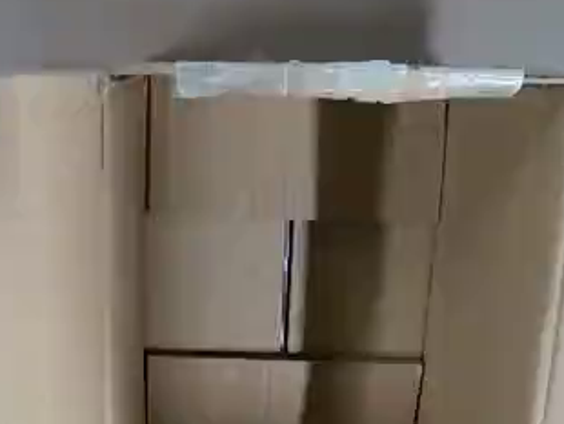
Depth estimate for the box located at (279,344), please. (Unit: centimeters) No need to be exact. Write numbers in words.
Fifty-four centimetres
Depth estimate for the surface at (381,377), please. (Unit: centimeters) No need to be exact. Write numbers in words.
Fifty-five centimetres
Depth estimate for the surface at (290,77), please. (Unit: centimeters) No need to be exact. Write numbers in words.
Twenty-nine centimetres
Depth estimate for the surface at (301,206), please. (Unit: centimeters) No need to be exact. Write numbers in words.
Fifty-three centimetres
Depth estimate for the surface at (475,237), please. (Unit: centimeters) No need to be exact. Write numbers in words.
Forty-six centimetres
